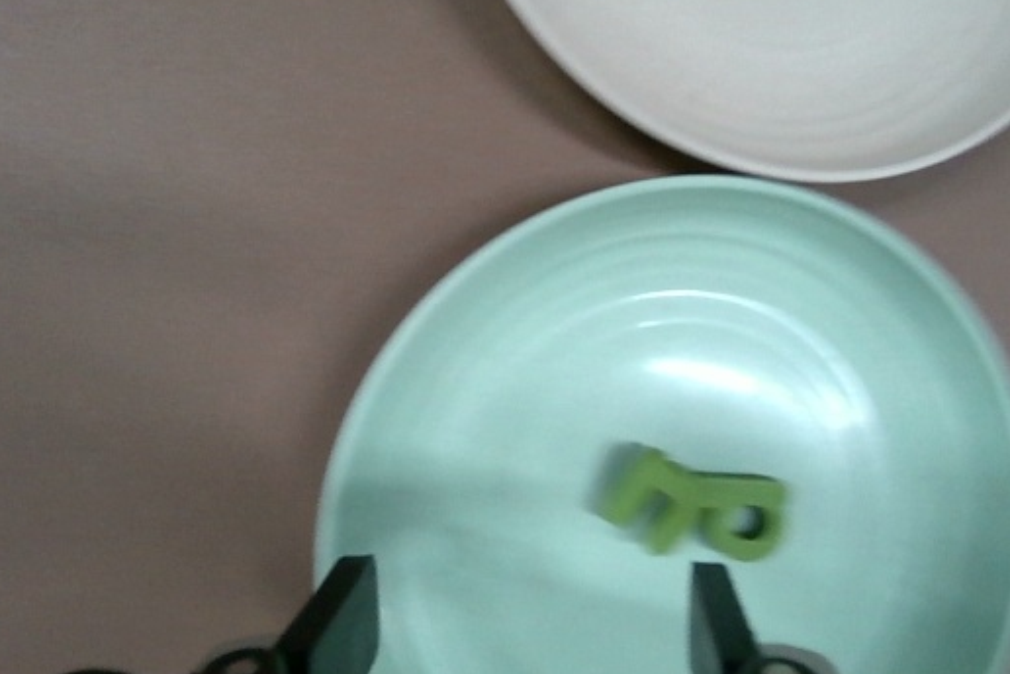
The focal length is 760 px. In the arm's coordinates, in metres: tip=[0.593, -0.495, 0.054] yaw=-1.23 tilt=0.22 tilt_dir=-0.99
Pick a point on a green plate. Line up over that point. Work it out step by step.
Green plate: at (537, 418)
Where the gripper would land: (505, 542)
Error right in the picture ≈ 0.010 m
Error up in the picture ≈ 0.035 m
Picture right, in the arm's axes = (cos(yaw), sin(yaw)) = (cos(-1.23), sin(-1.23)) = (0.334, -0.942)
Picture up, in the arm's axes = (-sin(yaw), cos(yaw)) = (0.942, 0.334)
Move = error right · picture right + error up · picture up = 0.010 · (0.334, -0.942) + 0.035 · (0.942, 0.334) = (0.036, 0.002) m
New position = tip + move = (0.593, -0.495) + (0.036, 0.002) = (0.629, -0.493) m
Distance to move = √(0.036² + 0.002²) = 0.036 m
Lined up before moving (within 0.02 m)? 0.036 ≥ 0.02, so no
